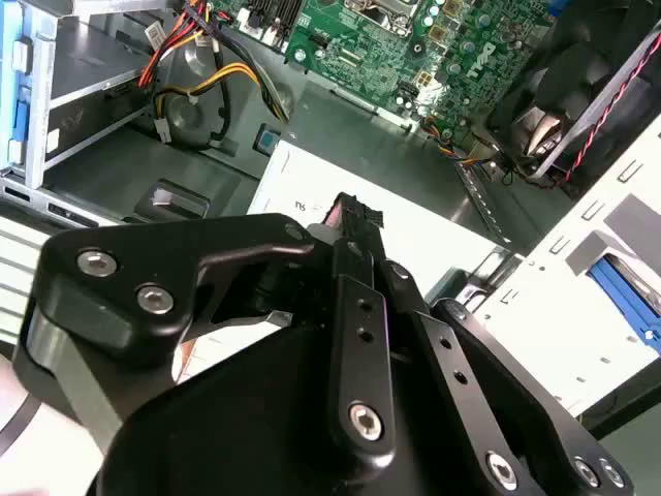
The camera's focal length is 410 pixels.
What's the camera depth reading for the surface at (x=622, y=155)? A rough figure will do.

0.18 m.

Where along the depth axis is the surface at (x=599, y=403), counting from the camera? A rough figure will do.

1.68 m.

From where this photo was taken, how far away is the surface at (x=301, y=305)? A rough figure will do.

0.11 m.

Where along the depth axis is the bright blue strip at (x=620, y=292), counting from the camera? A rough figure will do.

0.33 m.

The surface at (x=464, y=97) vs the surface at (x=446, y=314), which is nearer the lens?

The surface at (x=446, y=314).

